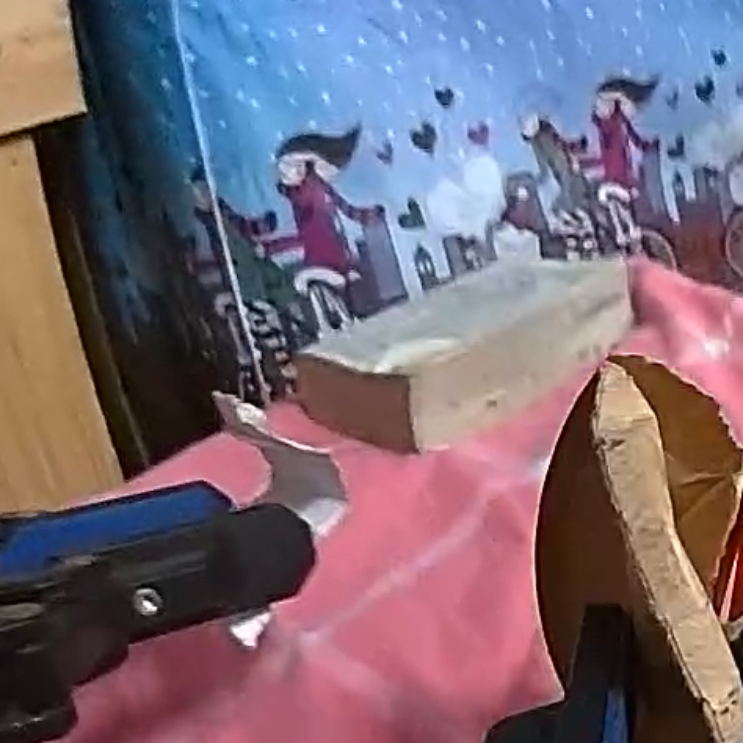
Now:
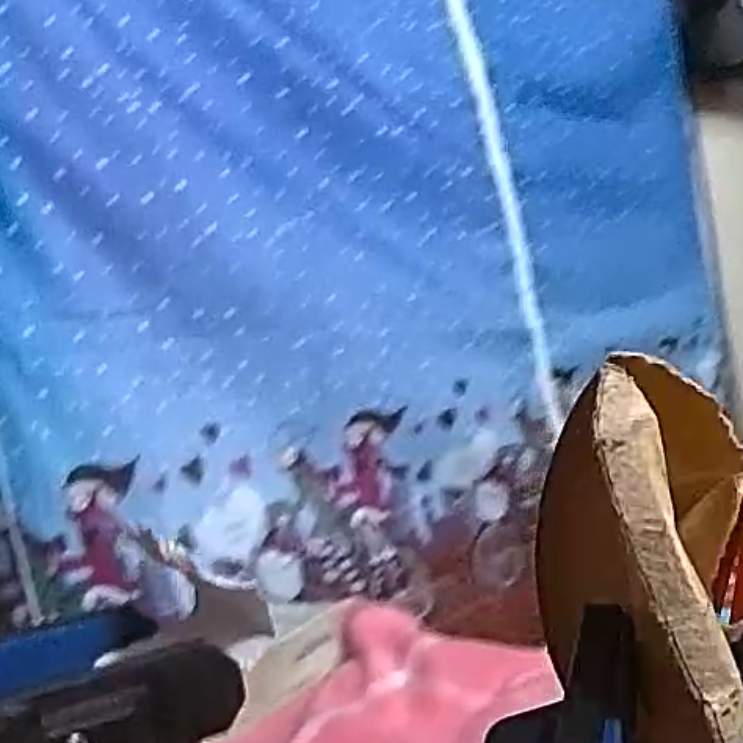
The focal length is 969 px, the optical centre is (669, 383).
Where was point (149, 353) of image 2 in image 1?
[376, 12]
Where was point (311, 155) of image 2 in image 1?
out of view
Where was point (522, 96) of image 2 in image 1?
out of view
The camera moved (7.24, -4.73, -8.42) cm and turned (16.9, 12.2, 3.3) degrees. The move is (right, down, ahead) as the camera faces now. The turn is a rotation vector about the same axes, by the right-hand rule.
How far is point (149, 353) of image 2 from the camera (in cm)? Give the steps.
In image 1: (376, 12)
Lens distortion: too large to triangulate
Estimated depth ≈ 86.7 cm
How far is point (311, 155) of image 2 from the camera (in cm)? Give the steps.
In image 1: out of view, so can't triangulate
Estimated depth ≈ 105.9 cm
